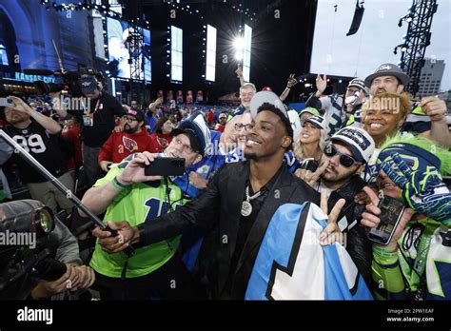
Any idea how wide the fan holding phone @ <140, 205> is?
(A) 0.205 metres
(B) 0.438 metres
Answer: (B) 0.438 metres
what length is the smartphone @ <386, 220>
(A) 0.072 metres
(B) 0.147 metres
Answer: (B) 0.147 metres
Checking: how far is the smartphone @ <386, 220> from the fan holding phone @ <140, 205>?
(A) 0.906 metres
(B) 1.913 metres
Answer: (A) 0.906 metres
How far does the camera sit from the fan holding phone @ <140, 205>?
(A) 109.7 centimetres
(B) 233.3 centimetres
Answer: (A) 109.7 centimetres
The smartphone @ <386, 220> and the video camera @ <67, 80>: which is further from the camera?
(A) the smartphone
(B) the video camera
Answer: (B) the video camera
